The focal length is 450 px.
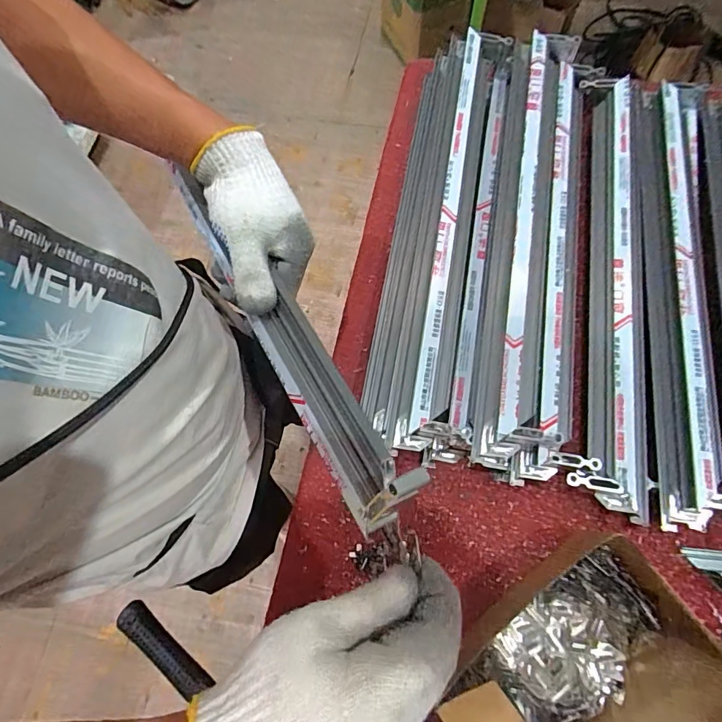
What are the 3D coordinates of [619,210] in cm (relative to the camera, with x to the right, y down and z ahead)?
(28.2, -16.4, 48.7)

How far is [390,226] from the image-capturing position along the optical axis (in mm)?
562

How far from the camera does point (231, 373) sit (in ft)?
1.22

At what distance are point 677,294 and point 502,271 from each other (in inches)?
6.81

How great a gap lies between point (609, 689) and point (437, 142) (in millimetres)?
586

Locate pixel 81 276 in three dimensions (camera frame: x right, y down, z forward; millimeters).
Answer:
(-139, -42, 223)

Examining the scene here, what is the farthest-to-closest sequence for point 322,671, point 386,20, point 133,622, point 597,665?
point 386,20 > point 133,622 > point 597,665 > point 322,671

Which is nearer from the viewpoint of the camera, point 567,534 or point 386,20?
point 567,534

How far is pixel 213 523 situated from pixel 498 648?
0.28m

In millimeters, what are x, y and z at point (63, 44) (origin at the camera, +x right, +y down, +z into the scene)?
(-195, -208, 293)

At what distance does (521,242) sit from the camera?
1.517ft

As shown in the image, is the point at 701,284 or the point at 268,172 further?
the point at 701,284

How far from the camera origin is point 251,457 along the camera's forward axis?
44.6 cm

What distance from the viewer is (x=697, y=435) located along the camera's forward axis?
15.91 inches

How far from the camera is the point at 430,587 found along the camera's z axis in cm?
26.1

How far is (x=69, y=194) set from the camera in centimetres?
20.9

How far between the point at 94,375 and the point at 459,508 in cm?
35.2

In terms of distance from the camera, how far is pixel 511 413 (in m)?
0.40

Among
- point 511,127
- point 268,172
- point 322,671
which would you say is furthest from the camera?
point 511,127

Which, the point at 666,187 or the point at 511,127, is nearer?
the point at 666,187

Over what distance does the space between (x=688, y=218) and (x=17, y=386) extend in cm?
60.5

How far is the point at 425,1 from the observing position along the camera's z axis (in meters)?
1.94

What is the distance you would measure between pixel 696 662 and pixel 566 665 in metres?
0.10
